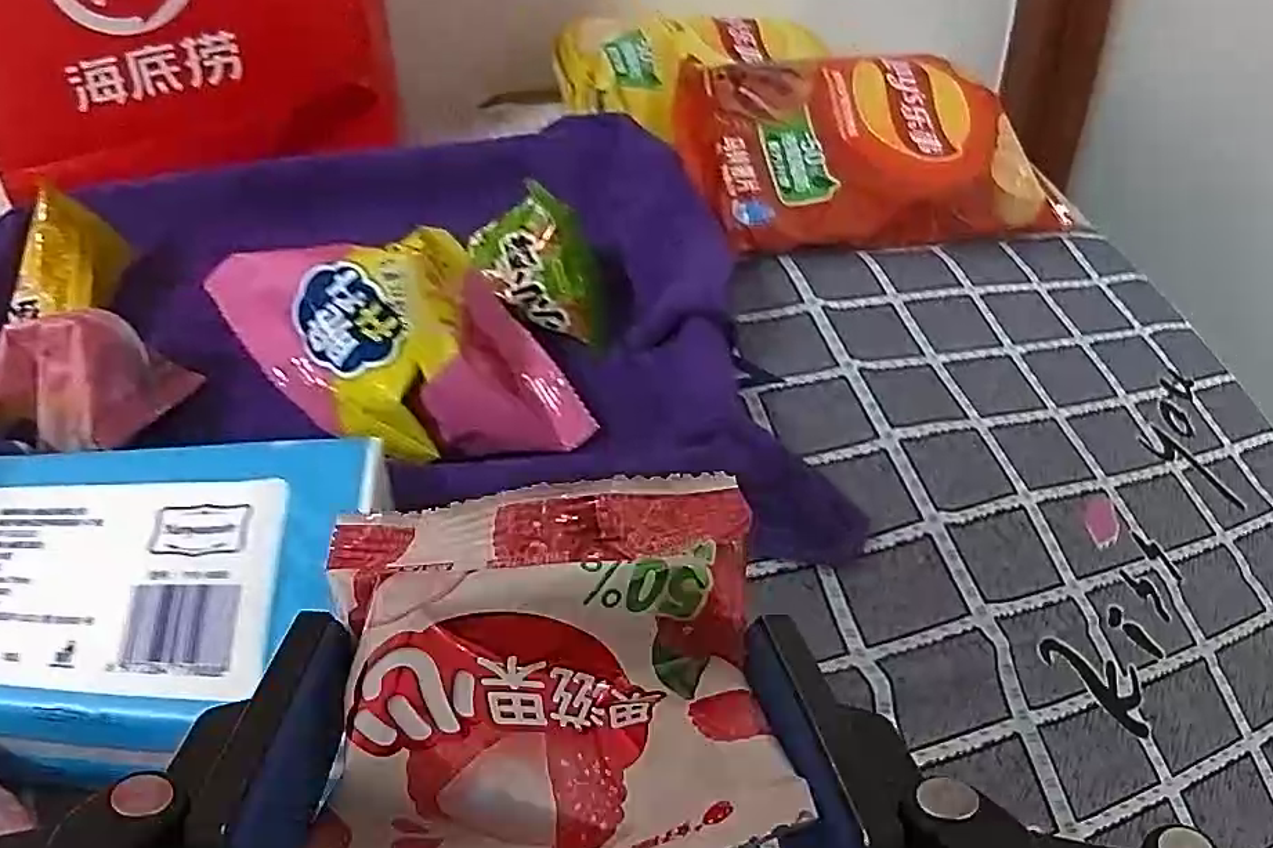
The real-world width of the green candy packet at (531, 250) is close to 3.7 cm.
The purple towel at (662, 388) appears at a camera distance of 29.1 cm.
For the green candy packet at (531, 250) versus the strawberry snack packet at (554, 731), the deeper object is the green candy packet.
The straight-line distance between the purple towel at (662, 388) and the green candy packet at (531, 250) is 7.2 cm.
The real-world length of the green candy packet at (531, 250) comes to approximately 5.8 cm.
